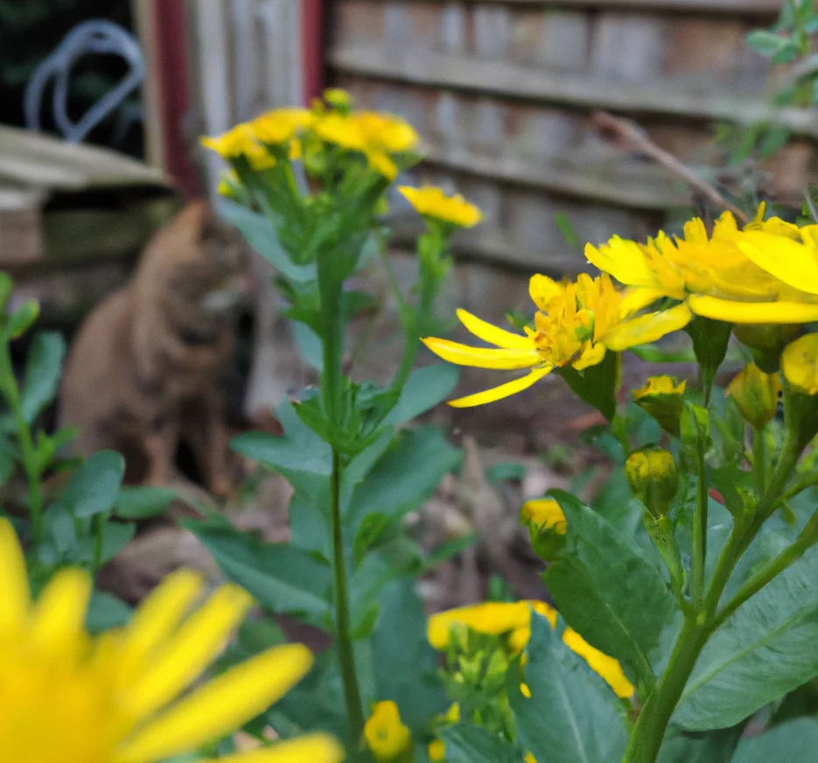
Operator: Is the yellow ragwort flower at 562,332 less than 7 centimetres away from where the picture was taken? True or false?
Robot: false
